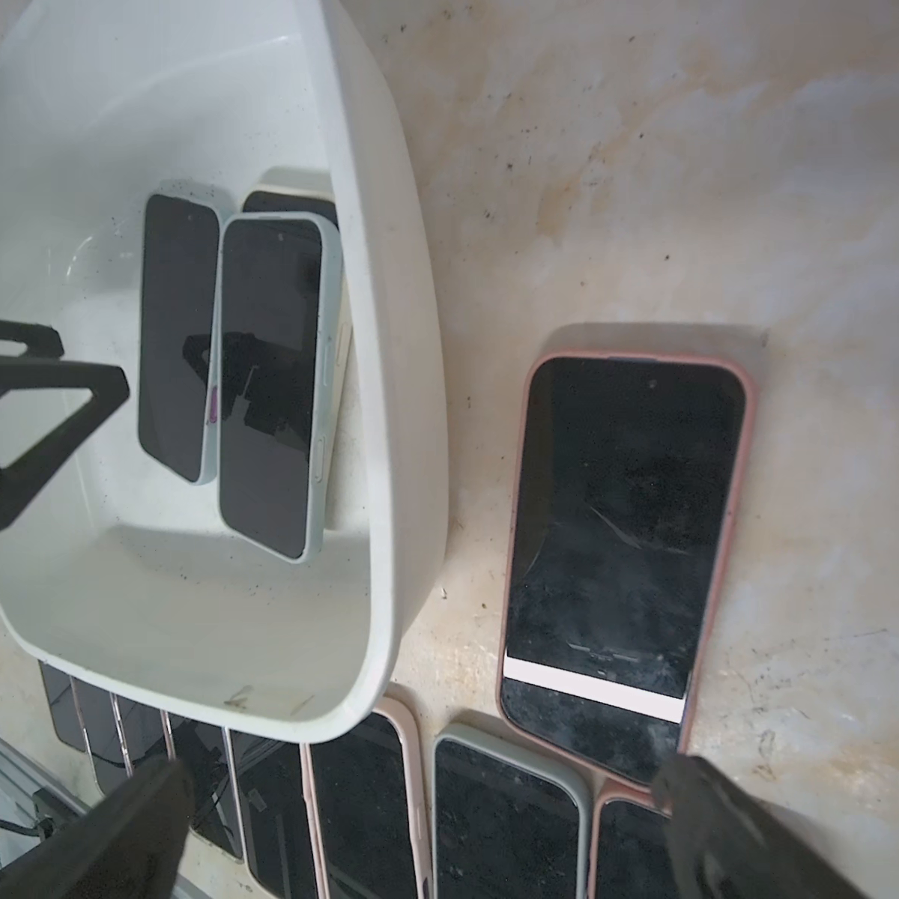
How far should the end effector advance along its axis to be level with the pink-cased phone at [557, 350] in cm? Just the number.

11.9

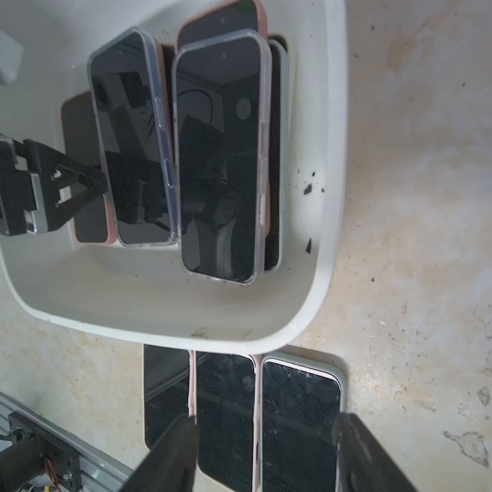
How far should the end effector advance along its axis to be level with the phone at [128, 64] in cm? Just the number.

18.9

